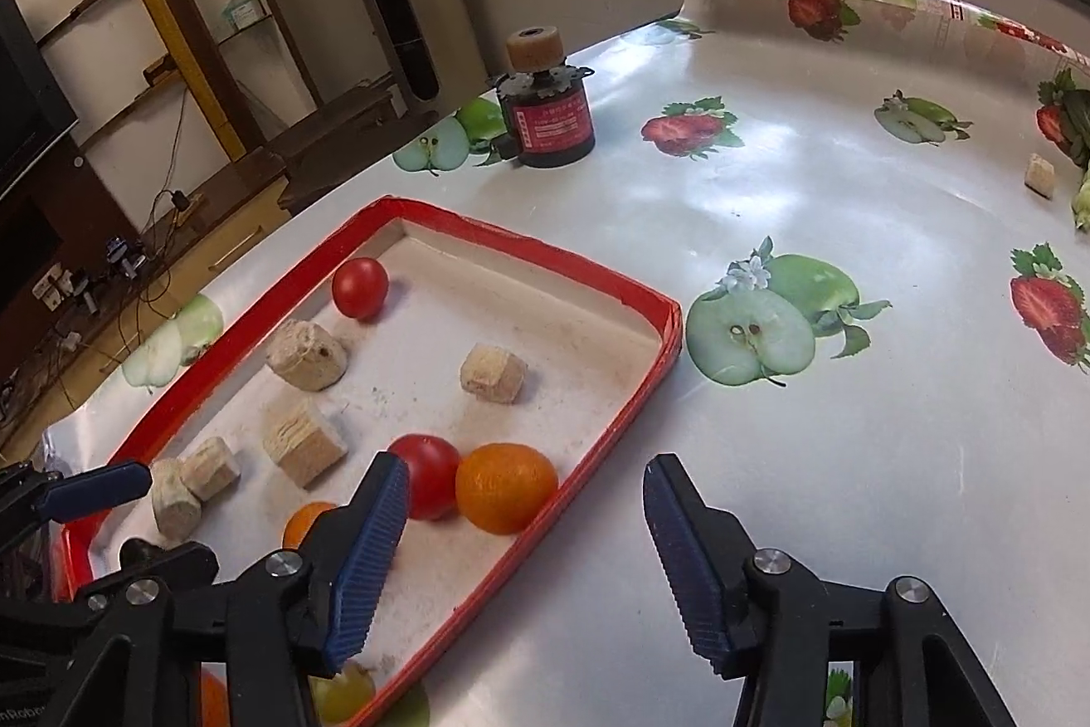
| width of the orange located at 503,480 (mm) | 31 |
| farther item, the red label vs the orange located at 503,480 | red label |
| range to the red-rimmed tray (mm) | 228 |
| distance between the orange located at 503,480 and the red-rimmed tray located at 595,334 (mm) | 89 |
